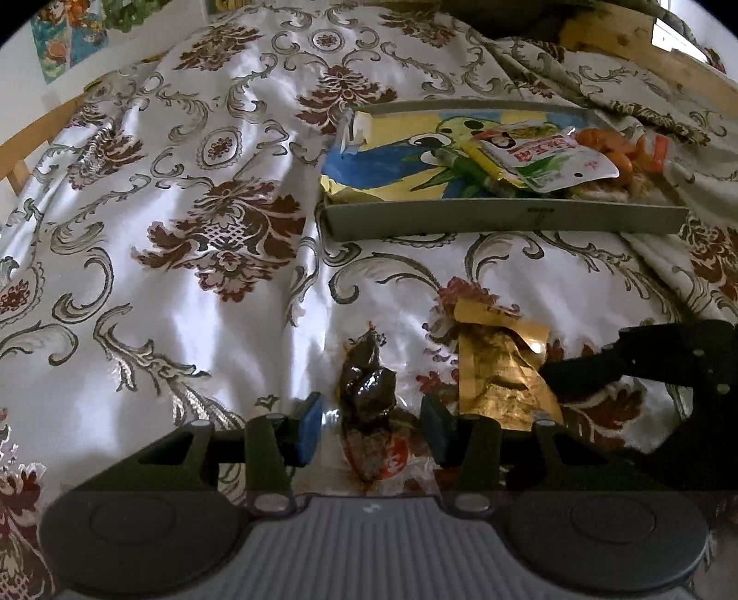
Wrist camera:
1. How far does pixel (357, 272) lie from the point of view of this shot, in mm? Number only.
233
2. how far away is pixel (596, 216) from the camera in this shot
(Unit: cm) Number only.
23.3
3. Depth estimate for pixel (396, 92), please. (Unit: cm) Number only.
44.4
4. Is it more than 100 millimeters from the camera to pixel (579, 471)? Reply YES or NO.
NO
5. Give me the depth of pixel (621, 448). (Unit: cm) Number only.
14.7
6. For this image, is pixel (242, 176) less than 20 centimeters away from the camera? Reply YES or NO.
NO
